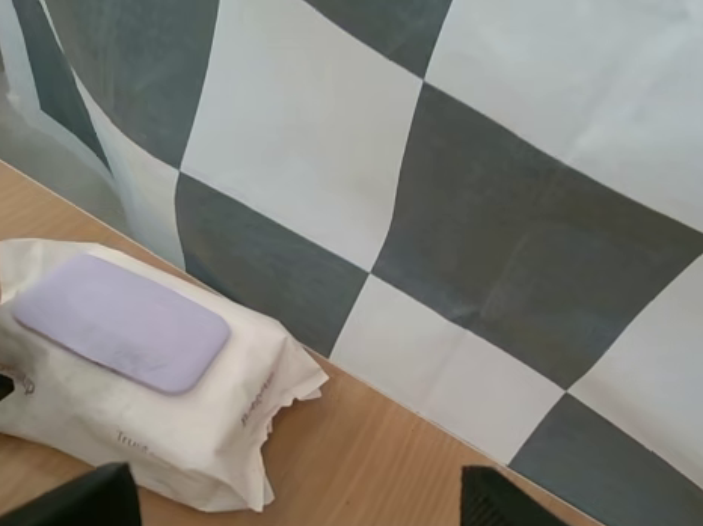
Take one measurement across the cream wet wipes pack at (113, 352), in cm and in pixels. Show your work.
True size ≈ 12.4 cm
Edges: (74, 456), (147, 266)
Size in pixels = √((147 − 74)² + (456 − 266)²) = 204 px
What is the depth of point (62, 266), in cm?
35.0
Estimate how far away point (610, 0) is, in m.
0.23
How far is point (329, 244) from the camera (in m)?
0.41
